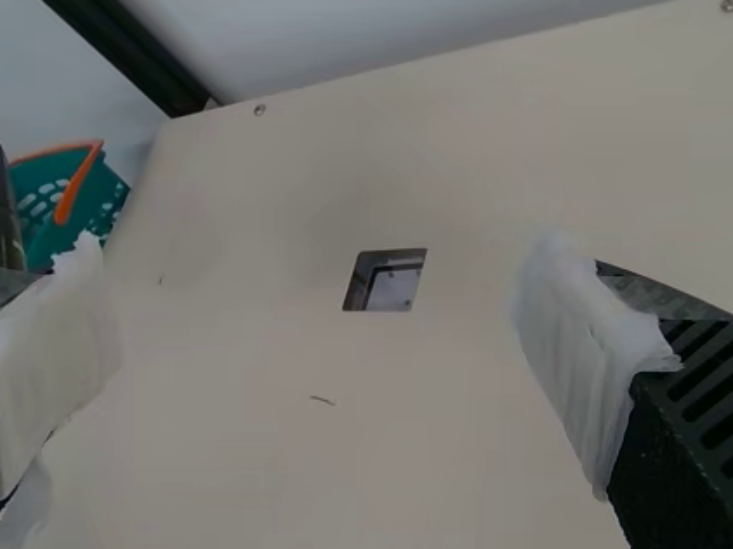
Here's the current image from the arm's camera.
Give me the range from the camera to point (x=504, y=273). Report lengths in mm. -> 454 millimeters
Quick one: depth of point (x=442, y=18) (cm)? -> 63.1 centimeters
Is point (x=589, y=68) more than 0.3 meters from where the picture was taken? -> Yes
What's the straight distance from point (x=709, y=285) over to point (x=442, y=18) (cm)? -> 37.1 centimeters
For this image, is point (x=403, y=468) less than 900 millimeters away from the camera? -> Yes
